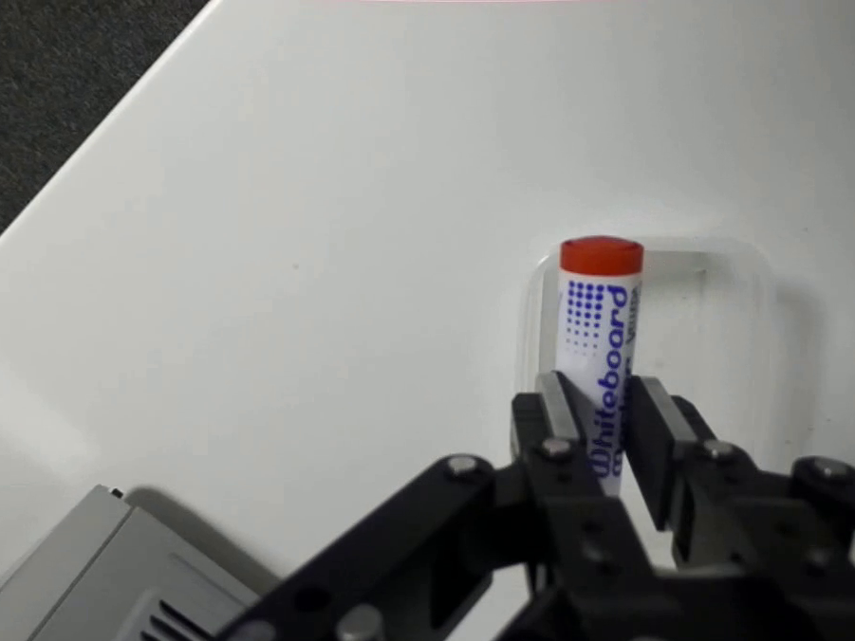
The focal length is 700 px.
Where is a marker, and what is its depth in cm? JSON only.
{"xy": [601, 259], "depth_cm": 16.0}
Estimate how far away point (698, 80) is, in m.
0.314
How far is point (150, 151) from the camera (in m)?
0.327
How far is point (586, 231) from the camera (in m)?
0.341
